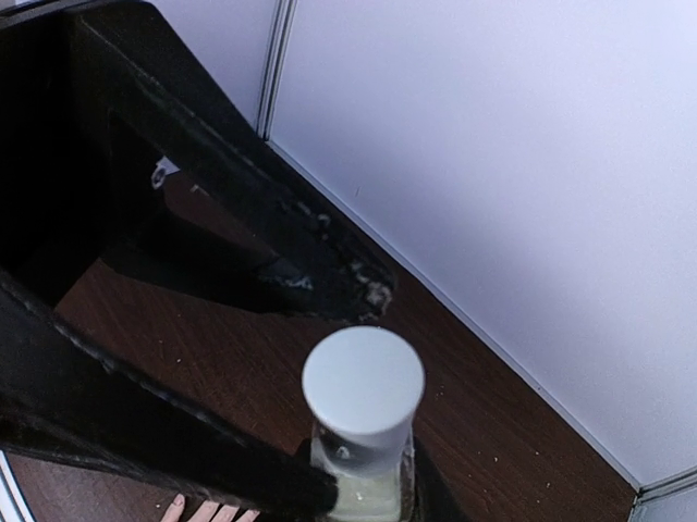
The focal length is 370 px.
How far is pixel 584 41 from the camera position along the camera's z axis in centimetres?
35.0

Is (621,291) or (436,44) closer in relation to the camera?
(621,291)

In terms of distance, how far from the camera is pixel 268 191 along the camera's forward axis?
0.055m

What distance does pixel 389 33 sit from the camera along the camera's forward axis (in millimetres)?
536

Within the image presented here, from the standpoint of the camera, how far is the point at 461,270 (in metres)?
0.637

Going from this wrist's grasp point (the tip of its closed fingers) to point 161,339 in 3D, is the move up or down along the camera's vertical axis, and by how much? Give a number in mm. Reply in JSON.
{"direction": "down", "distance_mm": 57}

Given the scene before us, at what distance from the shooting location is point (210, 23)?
1.818 feet

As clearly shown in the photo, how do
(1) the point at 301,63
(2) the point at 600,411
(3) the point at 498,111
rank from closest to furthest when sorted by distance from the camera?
1. (3) the point at 498,111
2. (2) the point at 600,411
3. (1) the point at 301,63

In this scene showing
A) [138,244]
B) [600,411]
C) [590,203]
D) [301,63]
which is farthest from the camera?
[301,63]

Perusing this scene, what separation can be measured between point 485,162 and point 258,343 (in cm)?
42.8

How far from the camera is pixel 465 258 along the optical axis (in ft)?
2.039

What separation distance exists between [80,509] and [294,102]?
81.1 cm

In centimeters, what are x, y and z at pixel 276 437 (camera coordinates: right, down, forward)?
(-9.7, 22.4, 41.9)

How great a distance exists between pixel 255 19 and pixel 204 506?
0.808 metres

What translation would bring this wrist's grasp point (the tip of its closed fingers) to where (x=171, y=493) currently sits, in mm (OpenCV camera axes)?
(-211, 216, 239)

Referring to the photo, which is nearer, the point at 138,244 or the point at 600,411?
the point at 138,244

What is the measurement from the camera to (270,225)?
0.192 feet

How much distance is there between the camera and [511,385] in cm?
56.9

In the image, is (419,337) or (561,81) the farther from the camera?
(419,337)

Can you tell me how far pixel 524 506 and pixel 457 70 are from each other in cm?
66.6

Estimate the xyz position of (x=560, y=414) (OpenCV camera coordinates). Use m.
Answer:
(0.378, 0.286, 0.561)

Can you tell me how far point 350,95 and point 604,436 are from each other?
811 mm

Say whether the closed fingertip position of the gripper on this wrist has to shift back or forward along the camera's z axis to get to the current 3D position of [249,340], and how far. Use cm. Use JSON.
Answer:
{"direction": "forward", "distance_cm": 40.5}

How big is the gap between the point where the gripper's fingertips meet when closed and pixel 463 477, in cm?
45.8

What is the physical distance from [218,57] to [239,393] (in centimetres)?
61.1

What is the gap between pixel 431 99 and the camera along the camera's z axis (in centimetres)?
54.5

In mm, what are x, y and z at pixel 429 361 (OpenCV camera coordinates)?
(120, 162, 559)
